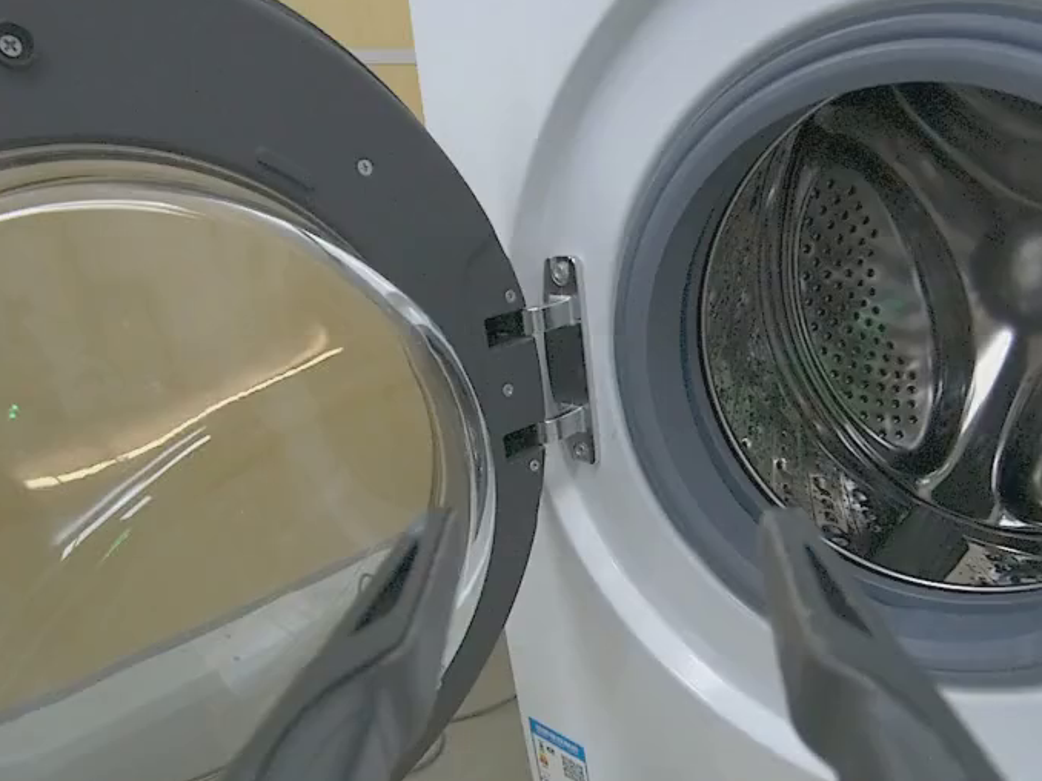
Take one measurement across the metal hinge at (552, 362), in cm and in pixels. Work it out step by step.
True size ~ 11.4 cm
Edges: (544, 270), (559, 443)
Size in pixels = sqrt((559 - 544)**2 + (443 - 270)**2) = 174 px
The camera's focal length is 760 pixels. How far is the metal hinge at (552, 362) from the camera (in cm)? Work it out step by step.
Depth = focal length * true size / size in pixels = 760 * 11.4 / 174 = 49.8 cm
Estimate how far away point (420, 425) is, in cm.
45.4
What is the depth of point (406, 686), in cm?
8.8
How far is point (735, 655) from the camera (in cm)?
51.4
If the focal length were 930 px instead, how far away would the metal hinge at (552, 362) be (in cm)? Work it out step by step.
Depth = focal length * true size / size in pixels = 930 * 11.4 / 174 = 60.9 cm
